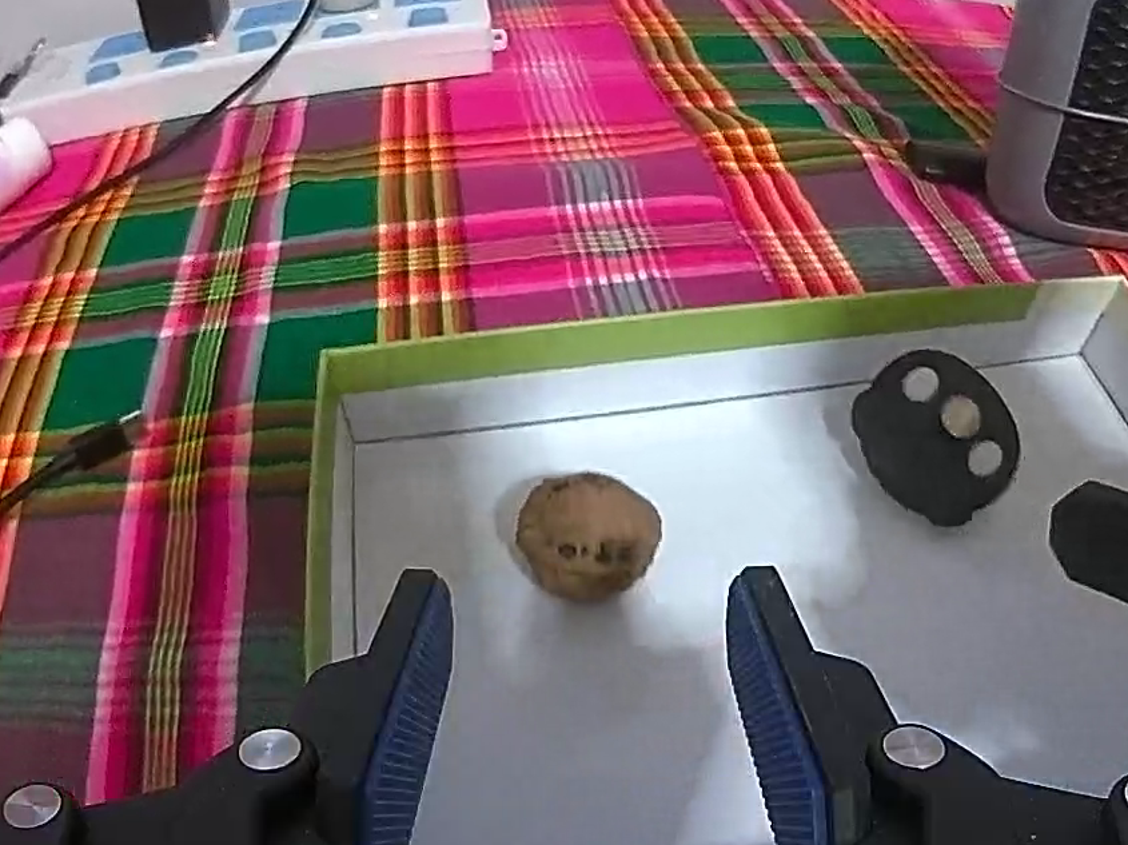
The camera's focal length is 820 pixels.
Seen from the camera, the brown walnut lies at a depth of 6.7 in.
In this image, the depth of the plaid cloth is roughly 12.0 in.
Width-wise, the brown walnut comes in at 1.2 in.
